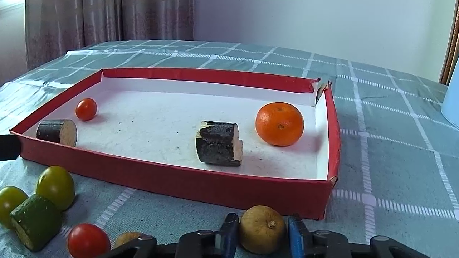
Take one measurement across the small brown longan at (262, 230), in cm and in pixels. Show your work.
Physical size: about 2.7 cm
Opposite edges: (262, 205), (262, 254)
Apparent size = 254 - 205 = 49 px
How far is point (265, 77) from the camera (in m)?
0.322
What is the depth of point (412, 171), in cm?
23.7
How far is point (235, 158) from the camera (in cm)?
20.9
